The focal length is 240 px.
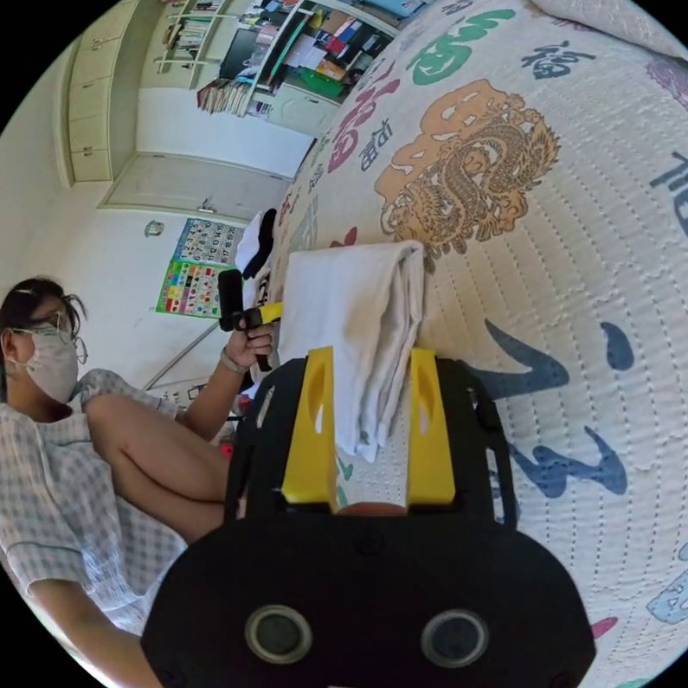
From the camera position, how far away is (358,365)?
0.148 meters

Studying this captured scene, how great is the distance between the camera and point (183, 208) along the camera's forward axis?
1652 millimetres

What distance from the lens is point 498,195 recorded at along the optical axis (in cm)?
9.8

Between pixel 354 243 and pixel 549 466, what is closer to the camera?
pixel 549 466

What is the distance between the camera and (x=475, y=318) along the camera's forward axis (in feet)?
0.353

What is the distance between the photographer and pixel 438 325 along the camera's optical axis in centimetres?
12.8

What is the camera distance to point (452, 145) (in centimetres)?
12.8

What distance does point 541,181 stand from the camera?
0.250 feet

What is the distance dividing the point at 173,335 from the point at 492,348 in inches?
71.85

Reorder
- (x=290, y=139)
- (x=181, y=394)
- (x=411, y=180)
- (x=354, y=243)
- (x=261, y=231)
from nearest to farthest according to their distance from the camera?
(x=411, y=180) → (x=354, y=243) → (x=261, y=231) → (x=181, y=394) → (x=290, y=139)

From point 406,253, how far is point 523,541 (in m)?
0.144

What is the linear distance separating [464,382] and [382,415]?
2.97 inches

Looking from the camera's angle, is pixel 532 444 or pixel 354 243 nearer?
pixel 532 444

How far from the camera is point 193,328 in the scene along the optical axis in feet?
4.996

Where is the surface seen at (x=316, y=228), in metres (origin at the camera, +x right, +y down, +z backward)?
(-0.043, -0.169, -0.336)

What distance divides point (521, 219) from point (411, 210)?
0.087 metres

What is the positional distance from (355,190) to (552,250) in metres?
0.228

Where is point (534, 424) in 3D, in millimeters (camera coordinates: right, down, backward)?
(76, 32, -75)

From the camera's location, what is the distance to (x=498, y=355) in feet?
0.311

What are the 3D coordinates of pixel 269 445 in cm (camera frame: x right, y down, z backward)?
(-2.4, 3.2, -7.2)

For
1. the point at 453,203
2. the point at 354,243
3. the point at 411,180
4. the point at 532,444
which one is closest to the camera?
the point at 532,444

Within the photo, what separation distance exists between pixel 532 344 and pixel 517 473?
56mm

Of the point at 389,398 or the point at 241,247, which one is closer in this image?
the point at 389,398
